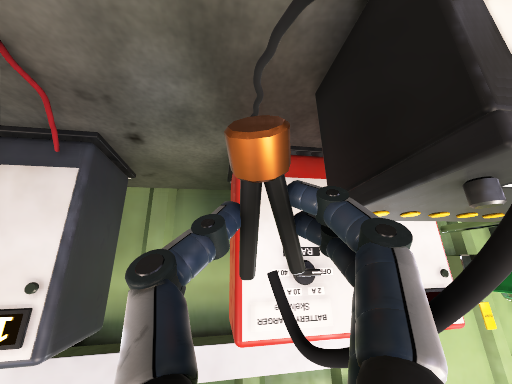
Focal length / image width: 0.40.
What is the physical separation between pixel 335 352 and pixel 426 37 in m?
0.20

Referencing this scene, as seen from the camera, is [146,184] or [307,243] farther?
[146,184]

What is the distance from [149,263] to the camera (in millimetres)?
79

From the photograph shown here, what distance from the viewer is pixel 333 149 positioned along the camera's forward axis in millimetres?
255

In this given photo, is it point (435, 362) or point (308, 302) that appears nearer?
point (435, 362)

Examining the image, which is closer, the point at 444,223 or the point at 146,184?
the point at 146,184

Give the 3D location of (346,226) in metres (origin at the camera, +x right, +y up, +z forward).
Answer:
(0.033, -0.013, 0.079)

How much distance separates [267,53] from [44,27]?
0.24 m

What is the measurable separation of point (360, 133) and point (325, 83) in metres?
0.11

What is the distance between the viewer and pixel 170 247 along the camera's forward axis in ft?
0.28

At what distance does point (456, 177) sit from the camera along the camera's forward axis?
132 millimetres

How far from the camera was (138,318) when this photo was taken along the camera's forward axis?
61 mm

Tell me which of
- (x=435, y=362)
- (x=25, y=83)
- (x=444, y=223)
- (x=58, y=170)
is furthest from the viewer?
(x=444, y=223)

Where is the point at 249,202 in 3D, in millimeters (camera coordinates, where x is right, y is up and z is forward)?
(-3, -5, 102)

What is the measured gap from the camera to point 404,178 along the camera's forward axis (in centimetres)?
15.2

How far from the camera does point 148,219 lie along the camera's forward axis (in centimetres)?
71.1

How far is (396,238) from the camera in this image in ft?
0.22

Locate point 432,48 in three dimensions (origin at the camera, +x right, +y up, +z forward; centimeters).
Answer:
(11.2, 9.1, 13.8)

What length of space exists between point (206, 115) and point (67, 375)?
662 mm

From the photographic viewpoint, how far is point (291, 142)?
0.44 m

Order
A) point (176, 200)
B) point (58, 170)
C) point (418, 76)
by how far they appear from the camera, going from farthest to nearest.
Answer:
1. point (176, 200)
2. point (58, 170)
3. point (418, 76)

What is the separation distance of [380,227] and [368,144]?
148 millimetres

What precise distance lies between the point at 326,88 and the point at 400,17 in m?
0.12
